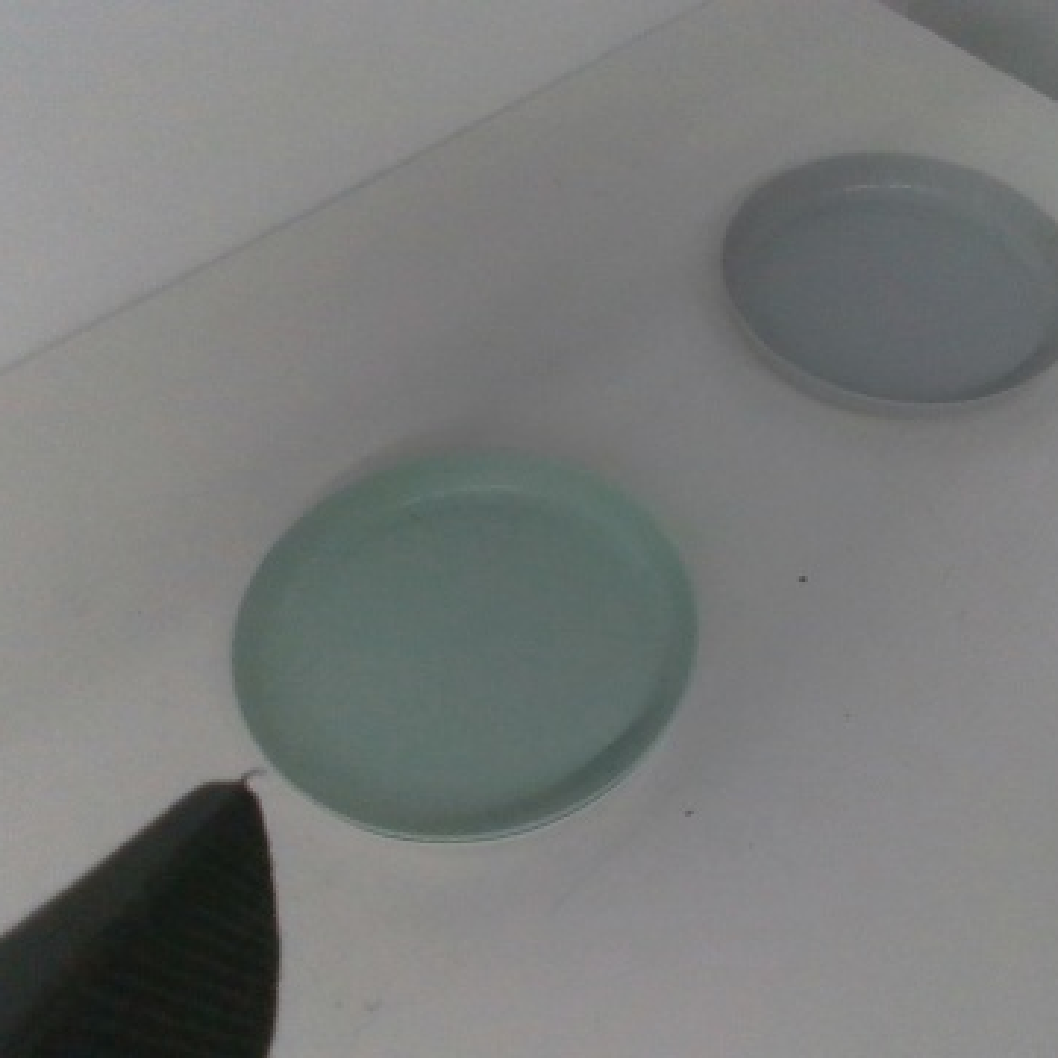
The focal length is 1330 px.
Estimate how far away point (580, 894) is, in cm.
50.4
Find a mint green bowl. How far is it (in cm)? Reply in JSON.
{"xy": [462, 645], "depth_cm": 57.0}
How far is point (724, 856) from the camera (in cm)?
51.4
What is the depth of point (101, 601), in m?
0.59
